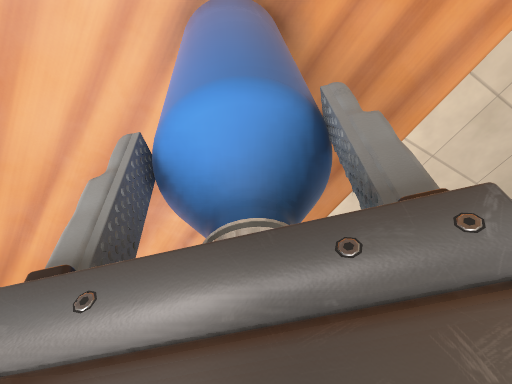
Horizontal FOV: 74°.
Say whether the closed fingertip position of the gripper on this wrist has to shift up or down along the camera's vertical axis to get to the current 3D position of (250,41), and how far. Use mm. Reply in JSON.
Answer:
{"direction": "up", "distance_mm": 45}

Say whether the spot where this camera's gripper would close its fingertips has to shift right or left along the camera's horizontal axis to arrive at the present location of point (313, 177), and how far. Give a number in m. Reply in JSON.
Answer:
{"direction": "right", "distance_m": 0.032}

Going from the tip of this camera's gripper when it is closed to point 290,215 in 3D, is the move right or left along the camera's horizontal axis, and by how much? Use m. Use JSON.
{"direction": "right", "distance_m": 0.022}

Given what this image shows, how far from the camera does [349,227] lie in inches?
2.51

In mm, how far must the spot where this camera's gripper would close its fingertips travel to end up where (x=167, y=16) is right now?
173

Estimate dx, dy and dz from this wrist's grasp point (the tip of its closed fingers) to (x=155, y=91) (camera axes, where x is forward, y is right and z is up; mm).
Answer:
(157, -81, 63)

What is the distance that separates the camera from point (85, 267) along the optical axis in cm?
9.1

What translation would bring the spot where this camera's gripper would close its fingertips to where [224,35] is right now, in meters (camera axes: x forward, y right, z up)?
(0.022, -0.006, 0.051)

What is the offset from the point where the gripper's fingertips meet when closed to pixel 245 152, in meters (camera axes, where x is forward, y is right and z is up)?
(-0.033, 0.006, -0.014)

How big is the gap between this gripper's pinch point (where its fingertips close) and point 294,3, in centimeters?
17.5

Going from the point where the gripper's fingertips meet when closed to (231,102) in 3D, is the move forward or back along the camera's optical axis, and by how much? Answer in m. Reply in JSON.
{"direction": "back", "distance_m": 0.028}

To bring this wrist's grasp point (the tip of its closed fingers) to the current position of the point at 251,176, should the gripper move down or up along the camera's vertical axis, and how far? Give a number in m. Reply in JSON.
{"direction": "down", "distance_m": 0.022}

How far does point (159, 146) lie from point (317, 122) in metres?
0.063

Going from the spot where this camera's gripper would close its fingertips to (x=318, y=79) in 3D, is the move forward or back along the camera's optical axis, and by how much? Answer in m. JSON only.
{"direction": "forward", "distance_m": 0.161}

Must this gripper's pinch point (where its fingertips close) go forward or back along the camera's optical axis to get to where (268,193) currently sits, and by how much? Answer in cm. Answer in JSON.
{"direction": "back", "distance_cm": 3.6}

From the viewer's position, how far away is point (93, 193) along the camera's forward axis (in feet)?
0.382

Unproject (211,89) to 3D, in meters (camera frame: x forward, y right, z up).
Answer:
(0.126, -0.016, 0.038)

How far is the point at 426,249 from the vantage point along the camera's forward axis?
56mm

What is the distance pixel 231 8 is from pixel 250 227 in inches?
6.90

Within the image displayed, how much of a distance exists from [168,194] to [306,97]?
6.8 cm
